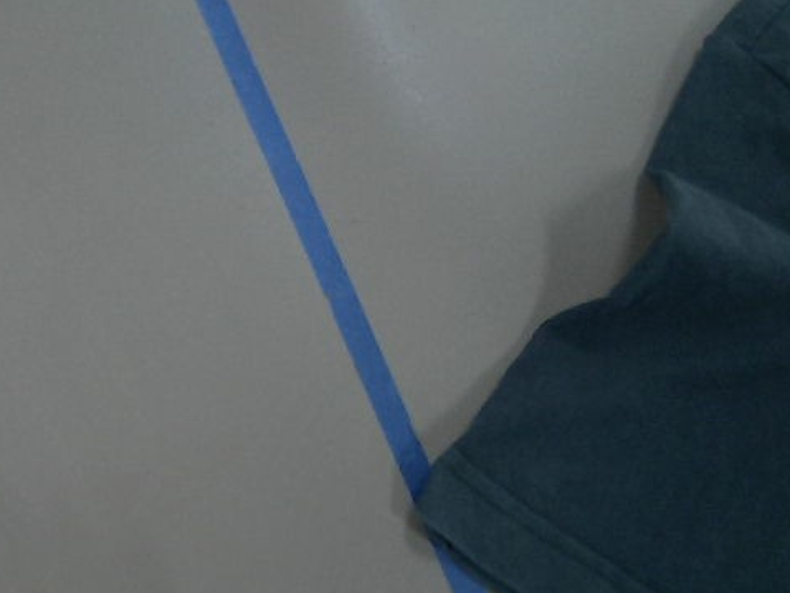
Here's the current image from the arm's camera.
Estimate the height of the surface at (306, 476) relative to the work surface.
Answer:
Its height is 0.0 centimeters.
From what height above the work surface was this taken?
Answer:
The camera is at 24.1 centimeters.
